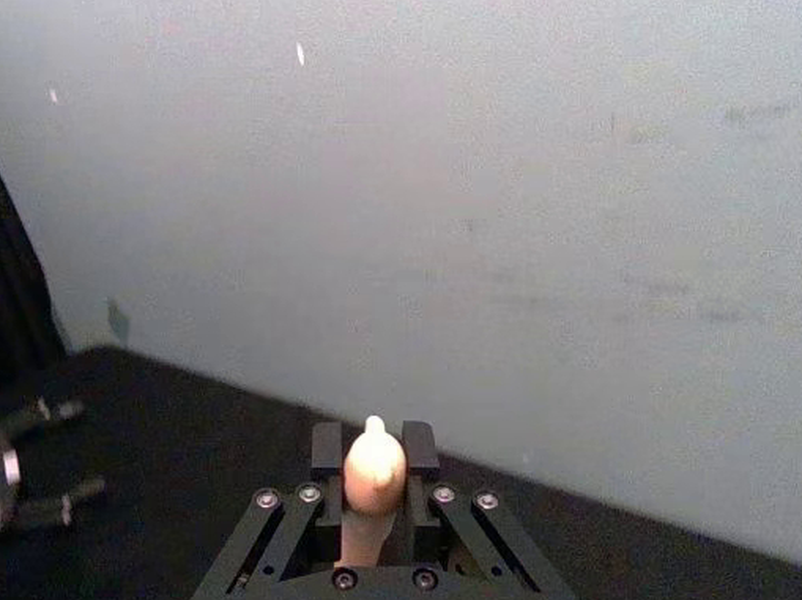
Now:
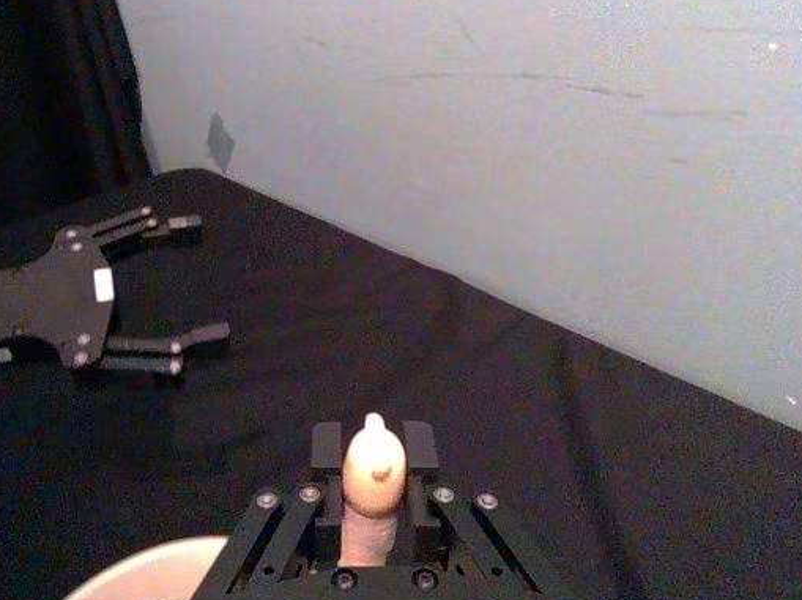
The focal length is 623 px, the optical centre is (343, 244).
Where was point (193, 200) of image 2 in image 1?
[99, 375]
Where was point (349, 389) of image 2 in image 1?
[219, 512]
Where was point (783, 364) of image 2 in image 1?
[507, 432]
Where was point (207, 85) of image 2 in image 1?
[101, 277]
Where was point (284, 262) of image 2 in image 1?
[174, 417]
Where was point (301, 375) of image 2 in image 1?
[184, 508]
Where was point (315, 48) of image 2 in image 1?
[176, 245]
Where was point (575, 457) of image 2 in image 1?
hidden
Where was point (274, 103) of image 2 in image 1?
[155, 287]
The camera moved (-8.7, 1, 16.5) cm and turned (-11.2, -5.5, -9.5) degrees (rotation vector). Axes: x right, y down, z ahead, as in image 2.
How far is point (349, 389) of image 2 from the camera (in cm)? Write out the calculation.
Match in image 1: (219, 512)
Lens distortion: small
Corrected for the turn = (219, 512) rotated by (11.2, 5.5, 9.5) degrees = (256, 358)
Shift in x = 256 - 349 = -93 px
Pixels from centre = 256 - 343 = -87 px
Depth = (focal length * move right - pixels from centre * move ahead) / shift = (623 * (-8.7) - (-87) * 16.5) / (-93) = (-5420.1 - (-1435.5)) / (-93) = -3984.6 / (-93) = 42.8 cm
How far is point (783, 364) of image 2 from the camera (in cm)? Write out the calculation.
Match in image 1: (507, 432)
Lens distortion: small
Corrected for the turn = (507, 432) rotated by (11.2, 5.5, 9.5) degrees = (541, 337)
Shift in x = 541 - 783 = -242 px
Pixels from centre = 541 - 343 = 198 px
Depth = (focal length * move right - pixels from centre * move ahead) / shift = (623 * (-8.7) - 198 * 16.5) / (-242) = (-5420.1 - 3267) / (-242) = -8687.1 / (-242) = 35.9 cm
